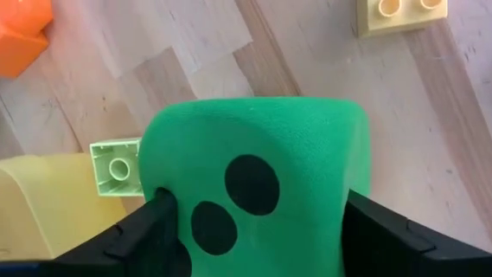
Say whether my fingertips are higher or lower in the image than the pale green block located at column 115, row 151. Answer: Lower.
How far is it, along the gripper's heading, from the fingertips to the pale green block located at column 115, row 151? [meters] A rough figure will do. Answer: Roughly 0.04 m.
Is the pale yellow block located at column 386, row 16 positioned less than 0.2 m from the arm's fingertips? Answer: Yep.
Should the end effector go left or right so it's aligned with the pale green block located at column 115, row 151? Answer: Left.
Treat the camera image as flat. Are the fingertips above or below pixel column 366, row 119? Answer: Below.
